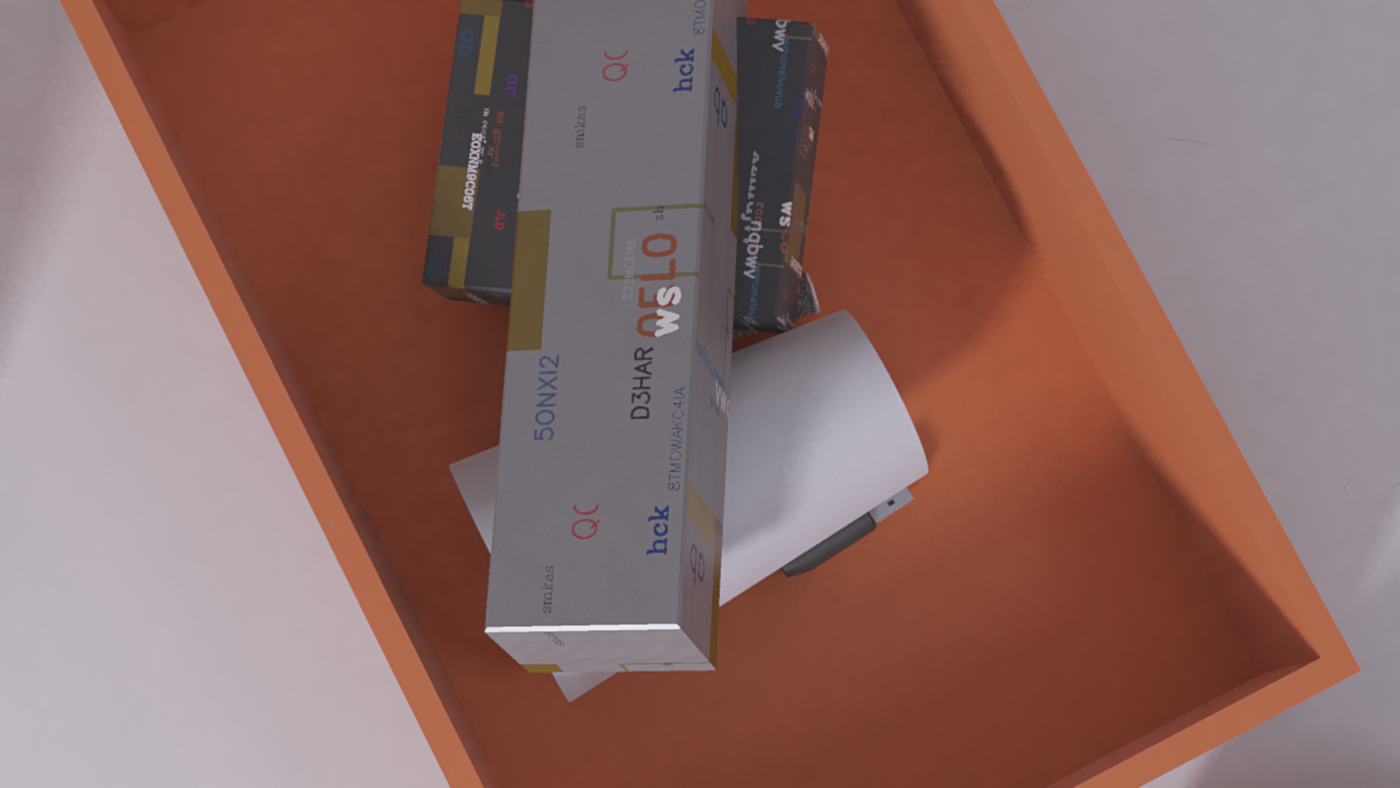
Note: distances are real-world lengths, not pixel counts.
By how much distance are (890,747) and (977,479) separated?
0.073 metres

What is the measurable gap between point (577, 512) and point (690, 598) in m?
0.032

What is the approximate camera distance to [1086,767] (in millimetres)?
711

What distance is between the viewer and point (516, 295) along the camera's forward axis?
2.156ft

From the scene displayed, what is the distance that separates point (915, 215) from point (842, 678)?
0.123m

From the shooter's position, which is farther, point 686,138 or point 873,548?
point 873,548

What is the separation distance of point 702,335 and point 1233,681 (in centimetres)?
17.8

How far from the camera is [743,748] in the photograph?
2.367ft

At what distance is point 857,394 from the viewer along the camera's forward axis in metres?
0.678

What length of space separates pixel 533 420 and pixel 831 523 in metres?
0.086

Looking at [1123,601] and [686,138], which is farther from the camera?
[1123,601]

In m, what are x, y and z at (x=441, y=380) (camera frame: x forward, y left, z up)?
(0.736, 0.068, 0.004)

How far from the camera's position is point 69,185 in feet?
2.453

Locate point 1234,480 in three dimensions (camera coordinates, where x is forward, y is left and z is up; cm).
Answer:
(65.9, -12.5, -2.0)

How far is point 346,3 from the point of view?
0.752m

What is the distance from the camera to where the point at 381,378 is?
2.416ft

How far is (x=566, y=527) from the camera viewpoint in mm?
634

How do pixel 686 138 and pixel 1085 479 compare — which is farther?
pixel 1085 479

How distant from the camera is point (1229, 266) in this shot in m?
0.743

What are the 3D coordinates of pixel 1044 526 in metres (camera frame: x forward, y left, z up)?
(0.730, -0.089, -0.034)

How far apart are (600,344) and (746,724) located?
12.7cm
